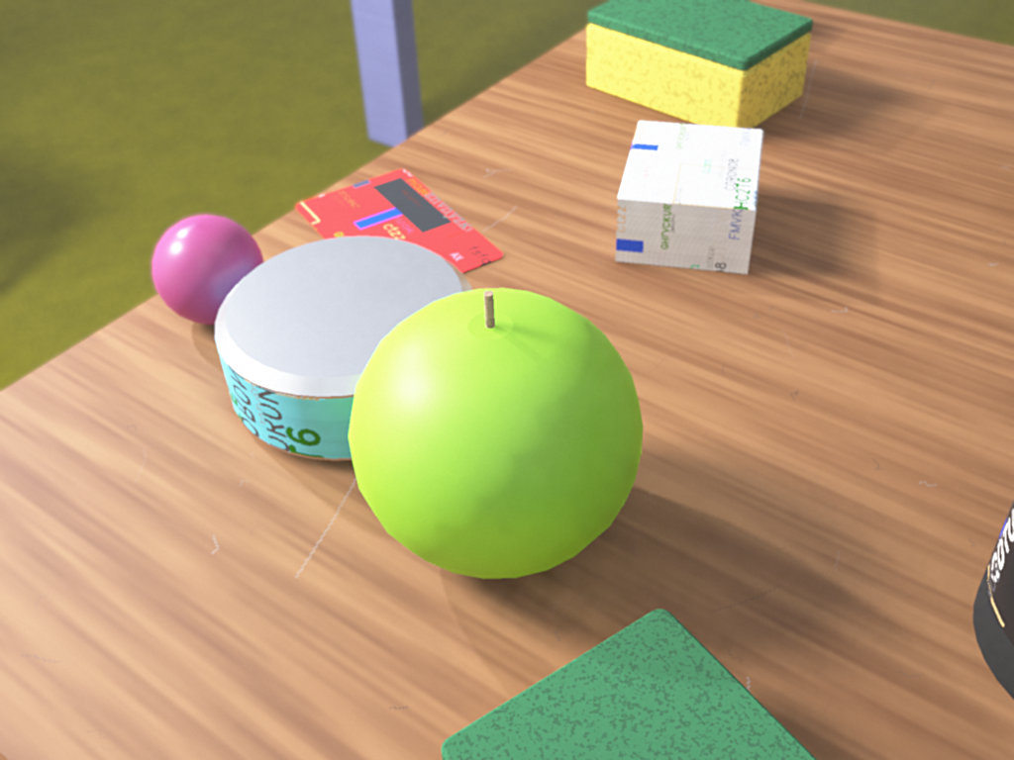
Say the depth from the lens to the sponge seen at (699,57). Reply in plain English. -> Roughly 482 millimeters from the viewpoint.
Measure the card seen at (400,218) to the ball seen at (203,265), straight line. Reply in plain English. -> roughly 103 millimeters
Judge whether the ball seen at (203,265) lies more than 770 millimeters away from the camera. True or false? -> False
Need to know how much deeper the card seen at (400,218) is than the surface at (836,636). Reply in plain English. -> Estimated 165 millimeters.
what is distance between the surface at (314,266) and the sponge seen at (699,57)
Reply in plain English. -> Approximately 221 millimeters.
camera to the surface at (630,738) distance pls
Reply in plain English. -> About 232 millimeters.
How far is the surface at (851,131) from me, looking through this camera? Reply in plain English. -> About 495 millimeters from the camera.
